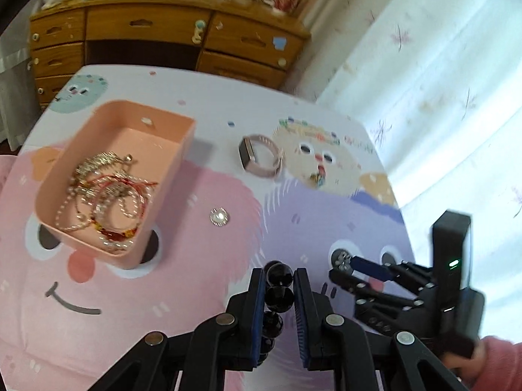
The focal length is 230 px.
Q1. Would the pink box at 158,137 appear on the left or right if this photo were shown mirrored?
A1. right

Q2. Does a rightward nudge carry the pink box at 158,137 away from the centre or toward the centre of the image?
A2. toward the centre

